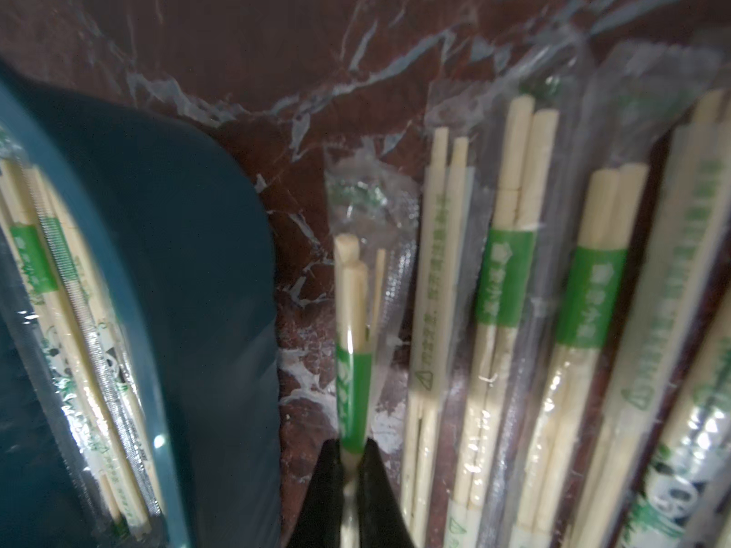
Input: The surface at (624, 326) or the surface at (30, 375), which one's closer?
(1) the surface at (30, 375) (2) the surface at (624, 326)
Output: (2) the surface at (624, 326)
Input: How far is the surface at (582, 375) from where the picture was taken?
(1) 9 centimeters (2) 4 centimeters (3) 6 centimeters (4) 14 centimeters
Output: (1) 9 centimeters
Input: what is distance of the surface at (111, 371) to the camera
(1) 21 centimeters (2) 13 centimeters
Output: (2) 13 centimeters
Input: What depth does the camera see the surface at (574, 148) at?
(1) 8 centimeters (2) 4 centimeters
Output: (1) 8 centimeters
Input: How much distance separates the camera from the surface at (521, 345)?
(1) 4 centimeters (2) 6 centimeters (3) 10 centimeters (4) 2 centimeters
Output: (3) 10 centimeters
Input: depth of the surface at (585, 278)
(1) 4 centimeters (2) 18 centimeters (3) 9 centimeters (4) 2 centimeters
Output: (3) 9 centimeters
Input: Find the distance between the surface at (624, 326) and the surface at (111, 371).
(1) 37 centimeters (2) 20 centimeters
Output: (2) 20 centimeters
